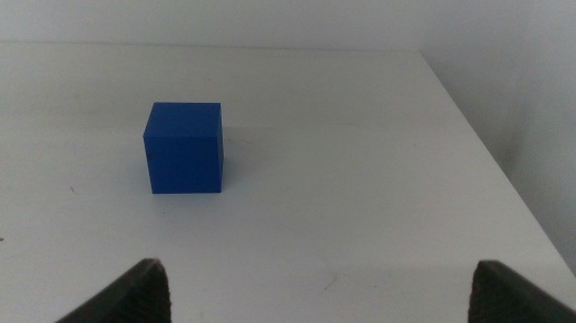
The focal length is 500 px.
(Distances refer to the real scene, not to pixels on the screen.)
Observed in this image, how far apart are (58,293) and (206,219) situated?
0.106m

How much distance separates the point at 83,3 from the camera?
0.599 metres

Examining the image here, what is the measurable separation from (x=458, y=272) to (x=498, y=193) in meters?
0.106

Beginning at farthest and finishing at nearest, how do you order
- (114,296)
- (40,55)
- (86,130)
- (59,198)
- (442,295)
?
(40,55), (86,130), (59,198), (442,295), (114,296)

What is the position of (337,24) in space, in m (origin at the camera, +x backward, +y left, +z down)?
(-0.630, -0.063, -0.174)

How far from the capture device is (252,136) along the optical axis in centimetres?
46.1

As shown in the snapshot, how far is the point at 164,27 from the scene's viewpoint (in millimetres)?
620

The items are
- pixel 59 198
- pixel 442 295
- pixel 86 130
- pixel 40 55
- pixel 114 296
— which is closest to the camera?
pixel 114 296

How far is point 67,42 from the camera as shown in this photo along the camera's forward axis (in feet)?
2.045

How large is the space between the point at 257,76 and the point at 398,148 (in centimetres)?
20.1

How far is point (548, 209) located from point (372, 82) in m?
0.271

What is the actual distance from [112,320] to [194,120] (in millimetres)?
295

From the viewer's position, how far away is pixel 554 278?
32.4 centimetres

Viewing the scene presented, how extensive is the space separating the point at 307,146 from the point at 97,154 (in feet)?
0.596

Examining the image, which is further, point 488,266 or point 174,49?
point 174,49

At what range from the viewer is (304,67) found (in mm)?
603

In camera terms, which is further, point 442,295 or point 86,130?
point 86,130

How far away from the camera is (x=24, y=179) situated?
0.391m

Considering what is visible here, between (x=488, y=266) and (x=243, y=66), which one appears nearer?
(x=488, y=266)

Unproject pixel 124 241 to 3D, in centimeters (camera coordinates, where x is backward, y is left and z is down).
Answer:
(-33.9, 11.0, 5.4)

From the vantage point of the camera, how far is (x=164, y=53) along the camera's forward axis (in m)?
0.615

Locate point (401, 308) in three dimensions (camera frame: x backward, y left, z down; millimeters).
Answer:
(-300, -68, 89)

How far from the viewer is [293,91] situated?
0.544 m
